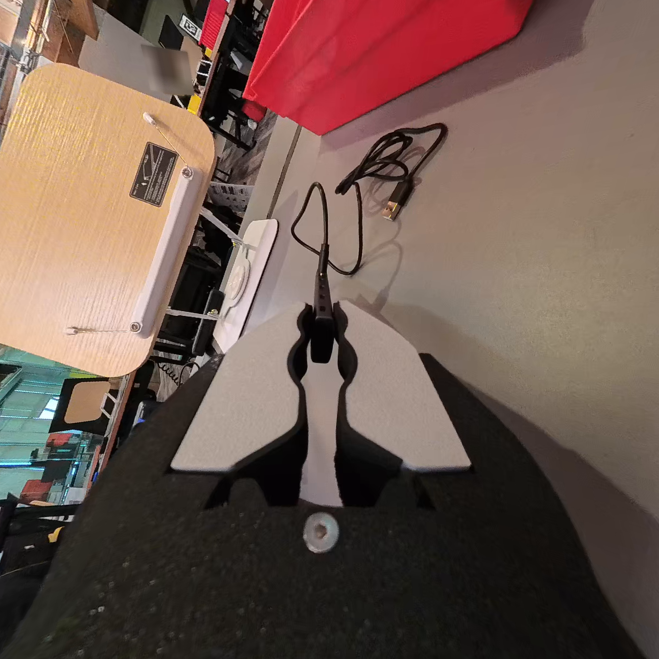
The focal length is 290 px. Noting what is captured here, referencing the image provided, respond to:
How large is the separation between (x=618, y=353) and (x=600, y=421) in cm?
2.6

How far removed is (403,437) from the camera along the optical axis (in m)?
0.069

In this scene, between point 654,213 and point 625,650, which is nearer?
point 625,650

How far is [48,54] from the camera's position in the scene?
464.4cm

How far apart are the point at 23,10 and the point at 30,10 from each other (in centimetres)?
12.4

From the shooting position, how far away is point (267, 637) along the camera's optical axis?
0.039 m

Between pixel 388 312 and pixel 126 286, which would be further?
pixel 126 286

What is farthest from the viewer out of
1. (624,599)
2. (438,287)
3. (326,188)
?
(326,188)

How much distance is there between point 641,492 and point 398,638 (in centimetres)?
11.0

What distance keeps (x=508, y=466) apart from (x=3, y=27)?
20.043 feet

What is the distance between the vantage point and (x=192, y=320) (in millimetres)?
1749

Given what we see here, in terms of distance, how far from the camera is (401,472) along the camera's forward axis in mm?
63

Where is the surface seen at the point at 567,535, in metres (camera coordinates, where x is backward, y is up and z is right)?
(-0.053, -0.036, 0.042)

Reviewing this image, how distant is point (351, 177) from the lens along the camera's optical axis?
9.95 inches

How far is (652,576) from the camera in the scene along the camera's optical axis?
0.301 feet

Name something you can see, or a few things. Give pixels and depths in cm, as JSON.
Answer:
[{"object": "grey tabletop", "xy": [526, 280], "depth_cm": 14.2}, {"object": "large red plastic bin", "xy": [374, 42], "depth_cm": 21.3}, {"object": "slim black hub", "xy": [322, 318], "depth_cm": 11.8}]

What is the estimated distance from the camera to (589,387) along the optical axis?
0.114 m

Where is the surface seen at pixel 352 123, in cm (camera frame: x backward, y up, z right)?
(-33.0, 23.3, 2.5)
